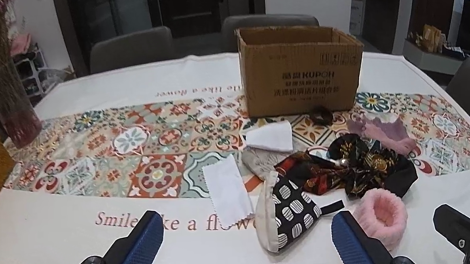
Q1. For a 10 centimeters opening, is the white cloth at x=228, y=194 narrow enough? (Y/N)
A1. Y.

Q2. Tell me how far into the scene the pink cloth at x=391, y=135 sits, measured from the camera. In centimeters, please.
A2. Approx. 42.5 centimeters.

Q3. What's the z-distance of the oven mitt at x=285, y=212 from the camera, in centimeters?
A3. Approx. 27.8 centimeters.

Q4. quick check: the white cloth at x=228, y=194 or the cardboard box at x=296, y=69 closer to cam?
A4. The white cloth.

